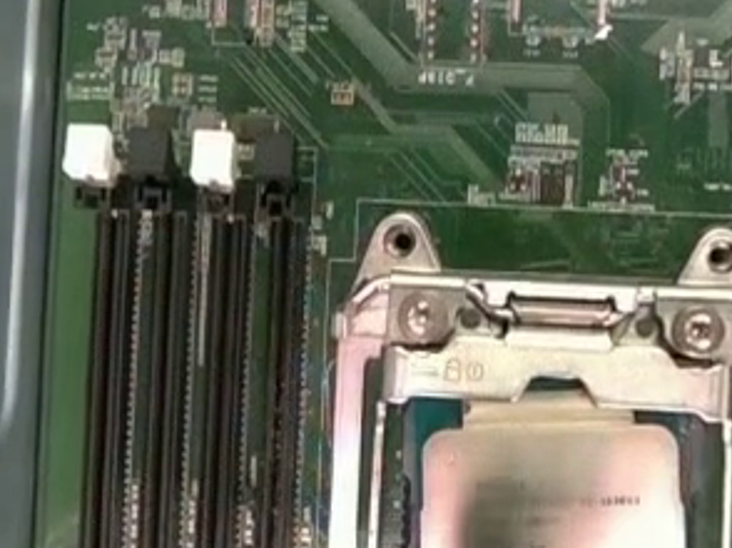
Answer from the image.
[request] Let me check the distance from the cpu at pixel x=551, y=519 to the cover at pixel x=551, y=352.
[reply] That's roughly 2.7 cm.
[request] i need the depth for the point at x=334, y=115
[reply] About 17.4 cm from the camera.
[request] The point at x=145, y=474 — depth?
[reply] Roughly 17.8 cm from the viewpoint.
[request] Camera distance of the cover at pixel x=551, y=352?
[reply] It's roughly 16.5 cm from the lens.
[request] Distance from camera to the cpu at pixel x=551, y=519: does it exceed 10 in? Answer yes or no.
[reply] no
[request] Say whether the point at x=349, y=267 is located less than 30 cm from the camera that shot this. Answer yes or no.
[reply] yes
